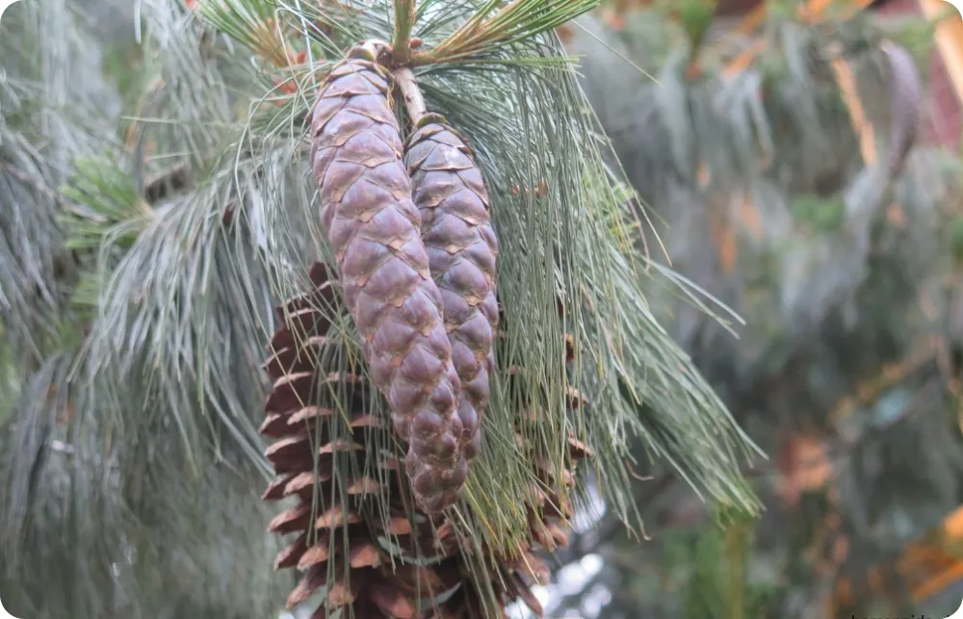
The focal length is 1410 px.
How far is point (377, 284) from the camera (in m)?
0.508
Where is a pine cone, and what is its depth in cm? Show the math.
Pixel: (388, 271)
Opposite edges: (338, 64), (442, 506)
Apparent span = √((442 − 338)² + (506 − 64)²) = 454 px
True span ≈ 16.5 cm
Depth = focal length × true span / apparent span = 1410 × 16.5 / 454 = 51.2 cm
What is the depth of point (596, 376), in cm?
64.7
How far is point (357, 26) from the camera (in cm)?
65.7
